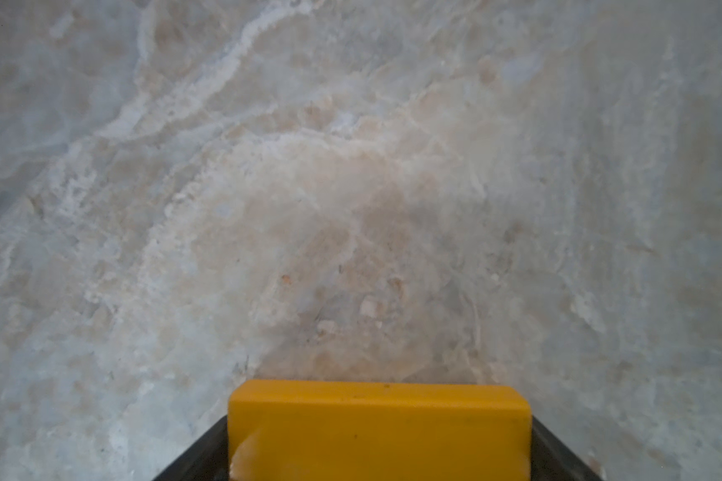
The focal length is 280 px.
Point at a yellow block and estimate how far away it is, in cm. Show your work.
Location: (362, 441)
Opposite edges: (229, 437), (530, 445)
Size in pixels = √((530 - 229)² + (445 - 437)²) = 301 px
Physical size ≈ 8.6 cm
Depth = focal length · physical size / size in pixels = 280 · 8.6 / 301 = 8.0 cm
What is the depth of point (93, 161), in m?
0.107
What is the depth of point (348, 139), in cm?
10.3
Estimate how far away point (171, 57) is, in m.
0.106
